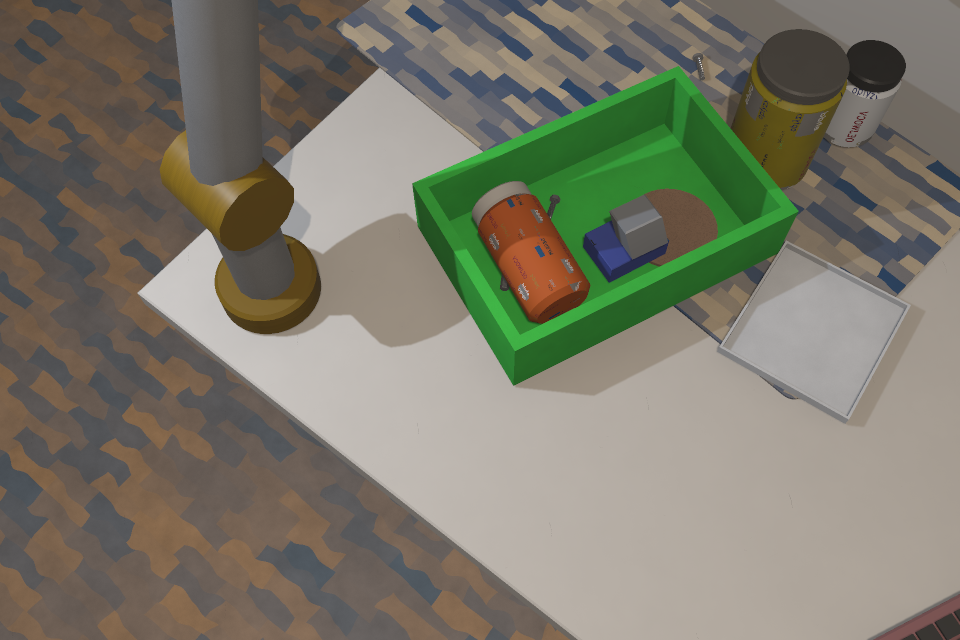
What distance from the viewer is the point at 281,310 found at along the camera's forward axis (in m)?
0.906

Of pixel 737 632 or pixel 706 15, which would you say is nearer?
pixel 737 632

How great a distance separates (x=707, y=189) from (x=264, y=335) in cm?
46.9

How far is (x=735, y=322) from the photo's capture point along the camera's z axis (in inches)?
36.12

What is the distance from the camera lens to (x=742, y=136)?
0.952 metres

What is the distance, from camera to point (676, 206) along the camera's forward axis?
3.225 ft

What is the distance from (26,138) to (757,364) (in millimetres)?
1884

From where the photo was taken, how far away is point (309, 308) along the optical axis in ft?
3.054

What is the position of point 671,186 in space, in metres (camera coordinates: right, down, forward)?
(0.197, -0.137, 0.999)

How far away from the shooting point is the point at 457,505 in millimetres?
853

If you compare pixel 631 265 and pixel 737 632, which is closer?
pixel 737 632

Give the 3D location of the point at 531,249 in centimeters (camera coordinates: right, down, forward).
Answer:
(4.7, -6.4, 88.6)

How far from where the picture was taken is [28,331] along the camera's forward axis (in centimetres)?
197.6

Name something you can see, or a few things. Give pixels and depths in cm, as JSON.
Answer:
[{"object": "jar", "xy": [790, 101], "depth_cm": 87.8}, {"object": "block", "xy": [638, 226], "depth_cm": 88.6}]

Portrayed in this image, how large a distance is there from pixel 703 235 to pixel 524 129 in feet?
0.735

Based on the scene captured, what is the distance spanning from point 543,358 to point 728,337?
180mm

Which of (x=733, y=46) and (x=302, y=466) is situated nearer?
(x=733, y=46)

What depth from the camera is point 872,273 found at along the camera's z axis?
37.48 inches
